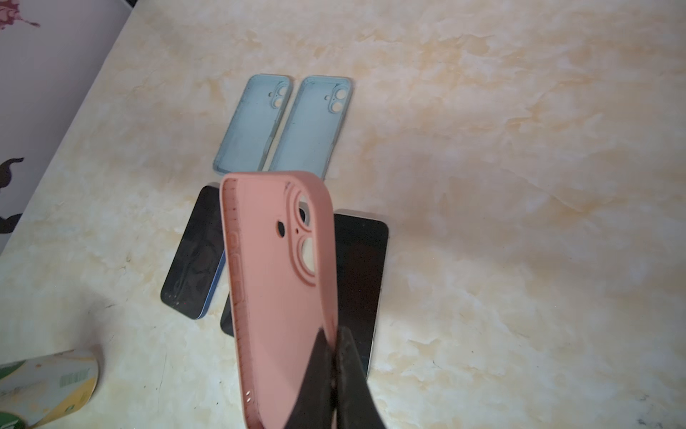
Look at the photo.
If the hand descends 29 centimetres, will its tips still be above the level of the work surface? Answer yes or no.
no
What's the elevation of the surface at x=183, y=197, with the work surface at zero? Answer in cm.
It's 0.0 centimetres up.
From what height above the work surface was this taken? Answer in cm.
The camera is at 25.9 centimetres.
